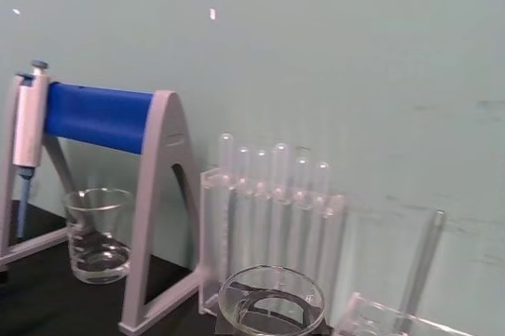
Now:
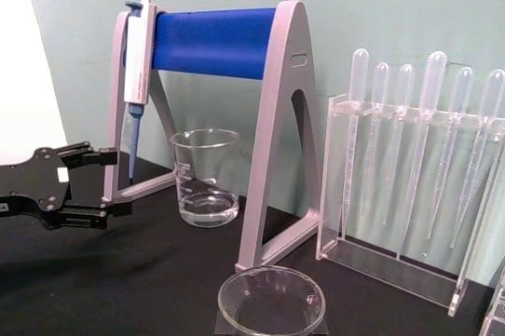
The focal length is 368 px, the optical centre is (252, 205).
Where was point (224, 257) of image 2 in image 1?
[112, 315]
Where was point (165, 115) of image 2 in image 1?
[63, 173]
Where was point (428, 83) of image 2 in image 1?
[276, 167]
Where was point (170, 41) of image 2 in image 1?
[62, 110]
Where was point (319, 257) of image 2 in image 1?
[202, 311]
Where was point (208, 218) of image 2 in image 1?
[102, 274]
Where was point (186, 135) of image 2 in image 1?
[82, 194]
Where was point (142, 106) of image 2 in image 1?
[32, 168]
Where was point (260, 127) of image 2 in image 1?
[140, 197]
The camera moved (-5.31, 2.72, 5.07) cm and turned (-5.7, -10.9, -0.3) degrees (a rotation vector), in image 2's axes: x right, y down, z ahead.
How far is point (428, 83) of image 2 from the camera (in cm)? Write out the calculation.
In image 1: (276, 167)
Lens distortion: small
Corrected for the turn = (276, 167) rotated by (5.7, 10.9, 0.3) degrees = (349, 128)
Disparity in x = 349 − 428 = -79 px
Pixels from centre = 349 − 252 = 97 px
Depth = (focal length × move right − pixels from centre × move ahead) / disparity = (368 × (-5.31) − 97 × 5.07) / (-79) = (-1954.08 − 491.79) / (-79) = -2445.87 / (-79) = 31.0 cm
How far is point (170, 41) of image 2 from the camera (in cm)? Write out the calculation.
In image 1: (62, 110)
Lens distortion: small
Corrected for the turn = (62, 110) rotated by (5.7, 10.9, 0.3) degrees = (140, 78)
Disparity in y = 78 − 41 = 37 px
Pixels from centre = 78 − 205 = -127 px
Depth = (focal length × move down − pixels from centre × move ahead) / disparity = (368 × 2.72 − (-127) × 5.07) / 37 = (1000.96 − (-643.89)) / 37 = 1644.85 / 37 = 44.5 cm
